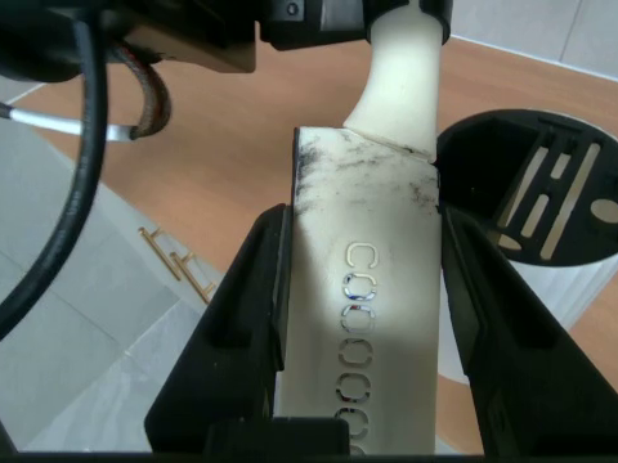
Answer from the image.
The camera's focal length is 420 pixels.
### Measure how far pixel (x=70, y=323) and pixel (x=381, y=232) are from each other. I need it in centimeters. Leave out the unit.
116.9

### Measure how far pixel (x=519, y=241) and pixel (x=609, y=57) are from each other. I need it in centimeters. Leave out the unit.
53.0

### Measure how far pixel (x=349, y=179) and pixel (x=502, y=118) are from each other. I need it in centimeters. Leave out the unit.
20.9

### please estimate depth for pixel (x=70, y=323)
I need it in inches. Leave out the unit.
42.9

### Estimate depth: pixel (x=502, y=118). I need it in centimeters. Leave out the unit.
29.1

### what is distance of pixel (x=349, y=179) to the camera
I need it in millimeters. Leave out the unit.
136

